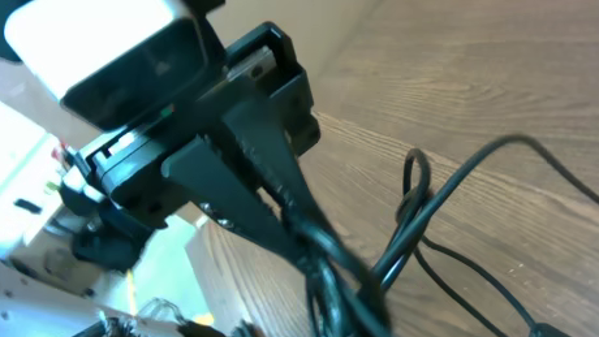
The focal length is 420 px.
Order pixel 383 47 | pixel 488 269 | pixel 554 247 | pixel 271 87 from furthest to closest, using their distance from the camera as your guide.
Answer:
pixel 383 47 → pixel 488 269 → pixel 554 247 → pixel 271 87

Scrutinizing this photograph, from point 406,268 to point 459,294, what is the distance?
3.14 inches

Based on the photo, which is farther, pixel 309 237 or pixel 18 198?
pixel 18 198

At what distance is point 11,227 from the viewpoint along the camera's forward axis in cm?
327.6

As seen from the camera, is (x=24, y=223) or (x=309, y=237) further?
(x=24, y=223)

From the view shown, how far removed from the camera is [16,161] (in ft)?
10.468

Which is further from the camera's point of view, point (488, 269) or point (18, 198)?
point (18, 198)

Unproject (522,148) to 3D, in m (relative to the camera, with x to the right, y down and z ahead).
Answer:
(0.265, -0.023, 0.480)

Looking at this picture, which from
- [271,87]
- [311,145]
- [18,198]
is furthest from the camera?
[18,198]

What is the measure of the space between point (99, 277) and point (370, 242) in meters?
3.610

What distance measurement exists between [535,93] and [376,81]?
34.9 centimetres

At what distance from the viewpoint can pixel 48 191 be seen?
131.27 inches

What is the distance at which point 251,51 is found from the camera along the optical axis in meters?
0.186

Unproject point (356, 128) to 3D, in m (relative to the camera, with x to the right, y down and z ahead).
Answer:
(0.106, -0.073, 0.775)

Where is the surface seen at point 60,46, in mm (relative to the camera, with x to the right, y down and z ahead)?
(-61, -31, 116)

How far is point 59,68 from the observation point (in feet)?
0.379

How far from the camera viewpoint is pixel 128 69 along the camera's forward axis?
0.125 m

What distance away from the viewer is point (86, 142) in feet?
2.842

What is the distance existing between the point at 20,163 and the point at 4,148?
0.435 feet

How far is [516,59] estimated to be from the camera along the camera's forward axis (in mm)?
580

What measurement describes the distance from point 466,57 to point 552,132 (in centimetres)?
24.3

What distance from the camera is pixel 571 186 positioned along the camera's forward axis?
40.9cm

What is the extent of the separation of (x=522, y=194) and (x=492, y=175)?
0.051 m
